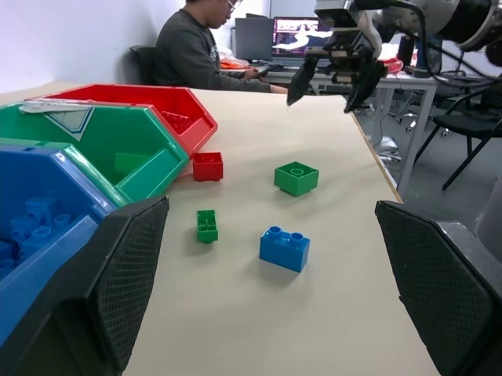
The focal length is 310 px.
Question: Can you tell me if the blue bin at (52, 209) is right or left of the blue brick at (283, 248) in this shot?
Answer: Left.

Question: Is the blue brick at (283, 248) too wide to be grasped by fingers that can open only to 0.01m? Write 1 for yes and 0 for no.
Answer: 1

